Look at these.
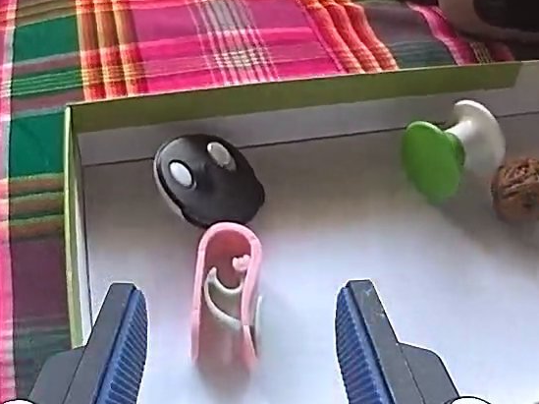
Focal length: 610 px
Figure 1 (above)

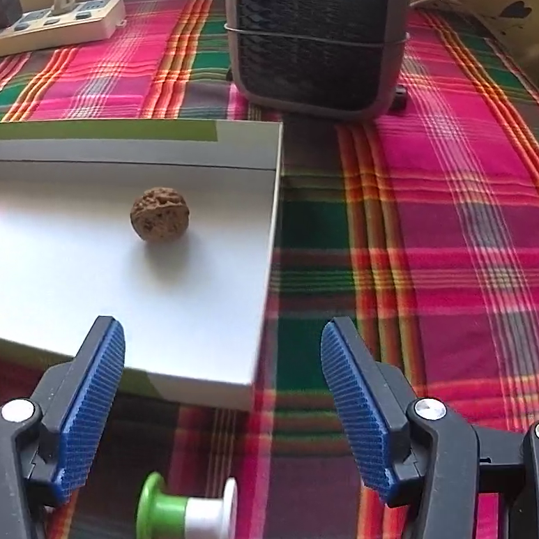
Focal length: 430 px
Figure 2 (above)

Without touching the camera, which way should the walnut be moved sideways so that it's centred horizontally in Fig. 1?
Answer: left
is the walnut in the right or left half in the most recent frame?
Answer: left
